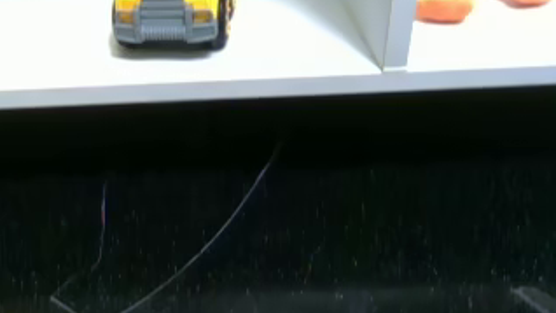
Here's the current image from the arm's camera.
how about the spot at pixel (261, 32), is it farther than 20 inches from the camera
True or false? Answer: False.
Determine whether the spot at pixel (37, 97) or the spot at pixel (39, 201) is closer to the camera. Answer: The spot at pixel (37, 97).
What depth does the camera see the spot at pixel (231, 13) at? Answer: 14.3 inches.
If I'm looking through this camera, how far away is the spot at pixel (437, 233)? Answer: 13.8 inches.
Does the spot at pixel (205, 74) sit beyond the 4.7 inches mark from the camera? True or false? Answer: True.
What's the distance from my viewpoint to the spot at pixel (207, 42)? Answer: 12.8 inches.
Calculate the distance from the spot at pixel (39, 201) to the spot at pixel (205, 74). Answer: 5.9 inches.
